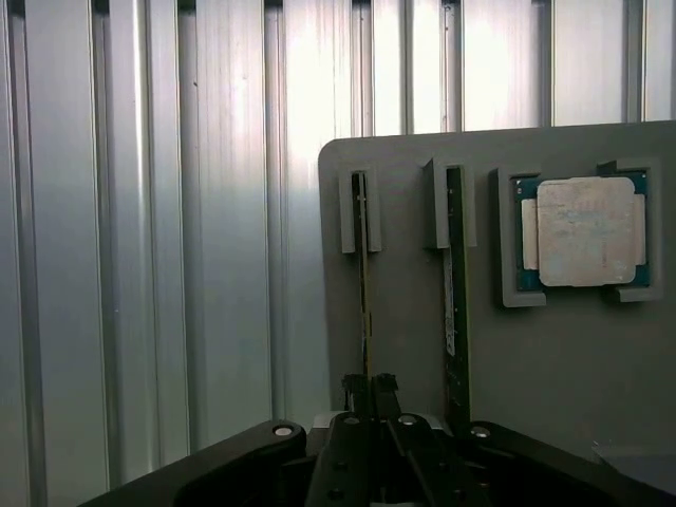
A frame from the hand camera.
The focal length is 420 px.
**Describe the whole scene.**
A black gripper reaches over a grey plate fitted with raised holders. Two thin circuit boards stand edge-on in the holders, and a square computer chip sits in another holder on the right. The plate rests on a ribbed, shiny metal surface.

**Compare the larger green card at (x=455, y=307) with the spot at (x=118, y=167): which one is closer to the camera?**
the larger green card at (x=455, y=307)

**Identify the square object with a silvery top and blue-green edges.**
It is a computer processor.

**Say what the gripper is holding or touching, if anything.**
Apparently a thin circuit board, seen edge-on.

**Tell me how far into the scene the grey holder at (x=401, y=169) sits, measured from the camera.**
around 180 millimetres

